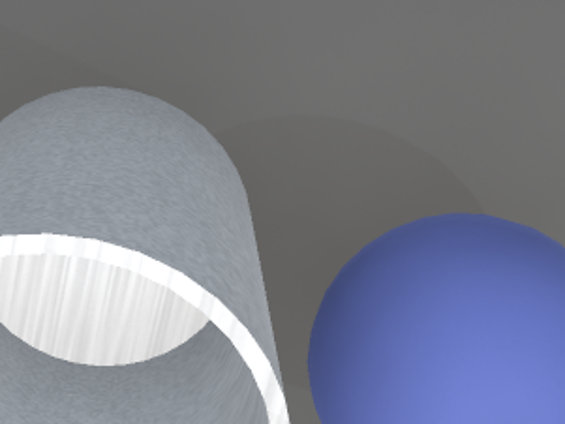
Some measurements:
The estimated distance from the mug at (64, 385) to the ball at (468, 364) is 0.101 m.
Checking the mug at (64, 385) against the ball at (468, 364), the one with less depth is the ball.
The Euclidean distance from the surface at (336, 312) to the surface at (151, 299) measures 0.056 m.
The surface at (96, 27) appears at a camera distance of 0.231 m.
